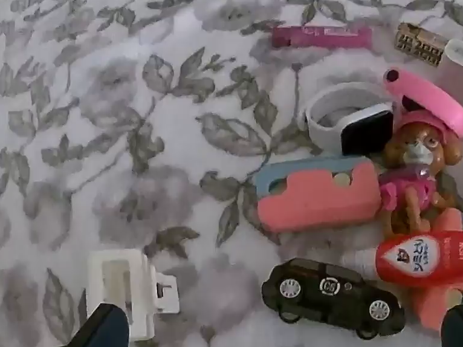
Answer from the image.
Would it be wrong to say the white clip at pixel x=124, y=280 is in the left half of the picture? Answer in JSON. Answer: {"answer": "no"}
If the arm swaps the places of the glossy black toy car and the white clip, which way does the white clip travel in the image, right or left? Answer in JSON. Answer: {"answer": "right"}
